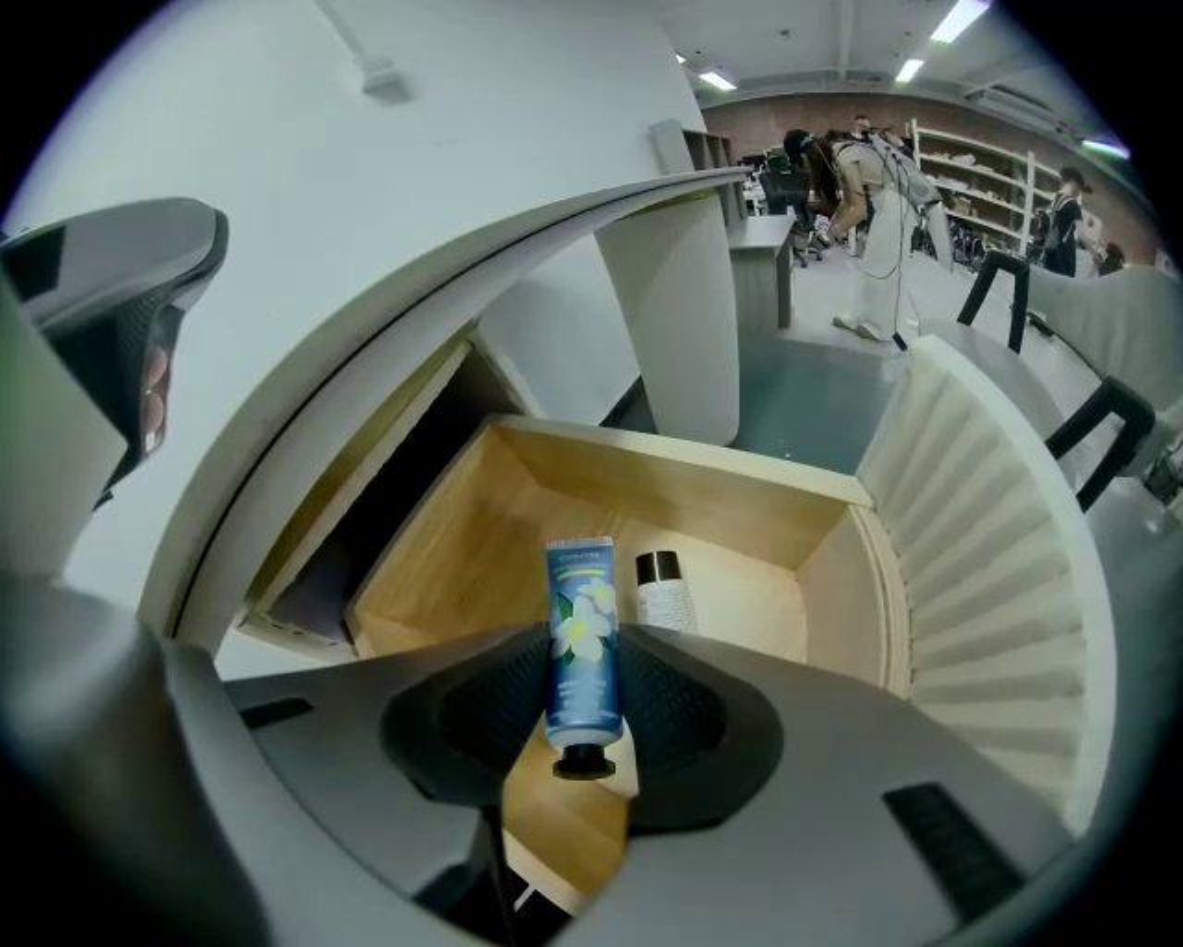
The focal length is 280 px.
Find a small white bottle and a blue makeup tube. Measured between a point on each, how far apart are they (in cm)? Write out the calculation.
Small white bottle: at (660, 594), depth ≈ 17.6 cm
Blue makeup tube: at (581, 637), depth ≈ 10.0 cm
Offset across the image ≈ 5.3 cm
Depth offset = 17.6 - 10.0 = 7.6 cm
Straight-line distance = √(offset across the image² + depth offset²) = √(5.3² + 7.6²) = 9.3 cm
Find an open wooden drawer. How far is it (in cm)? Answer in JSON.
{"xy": [664, 470], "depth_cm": 16.7}
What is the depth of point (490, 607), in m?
0.25
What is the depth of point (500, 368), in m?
0.22
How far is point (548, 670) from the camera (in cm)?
9.9
